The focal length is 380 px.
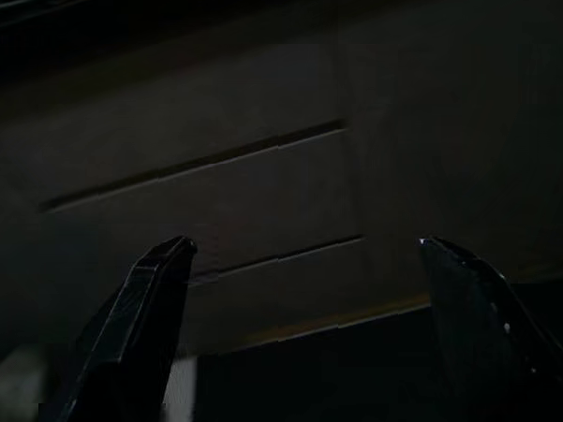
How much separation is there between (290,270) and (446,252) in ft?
2.331

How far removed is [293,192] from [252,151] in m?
0.111

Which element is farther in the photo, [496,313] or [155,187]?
[155,187]

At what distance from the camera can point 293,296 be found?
2.797ft

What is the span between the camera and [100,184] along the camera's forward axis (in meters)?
0.606

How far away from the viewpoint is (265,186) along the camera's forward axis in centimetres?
64.3

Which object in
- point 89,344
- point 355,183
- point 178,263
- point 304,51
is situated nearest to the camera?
point 89,344

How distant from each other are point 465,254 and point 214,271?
713 millimetres

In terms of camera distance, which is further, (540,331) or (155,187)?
(155,187)

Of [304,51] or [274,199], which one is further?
[274,199]

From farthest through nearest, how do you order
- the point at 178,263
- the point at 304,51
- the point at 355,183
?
the point at 355,183 → the point at 304,51 → the point at 178,263

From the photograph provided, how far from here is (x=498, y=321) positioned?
2.83 inches

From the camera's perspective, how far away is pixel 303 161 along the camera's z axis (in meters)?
0.617

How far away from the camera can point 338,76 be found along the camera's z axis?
20.84 inches

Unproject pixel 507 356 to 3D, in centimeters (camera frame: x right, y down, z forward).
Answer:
(4.1, 2.7, 6.9)

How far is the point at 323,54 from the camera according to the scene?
507mm

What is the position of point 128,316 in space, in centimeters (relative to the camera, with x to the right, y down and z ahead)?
(-2.9, 2.0, 7.2)

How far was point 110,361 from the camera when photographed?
0.064 meters

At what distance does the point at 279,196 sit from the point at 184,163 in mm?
171

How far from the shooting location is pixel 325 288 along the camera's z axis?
0.848m

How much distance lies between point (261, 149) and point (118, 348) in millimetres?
542

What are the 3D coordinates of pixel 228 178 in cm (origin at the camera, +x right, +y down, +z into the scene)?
(-8.7, -5.6, 62.3)
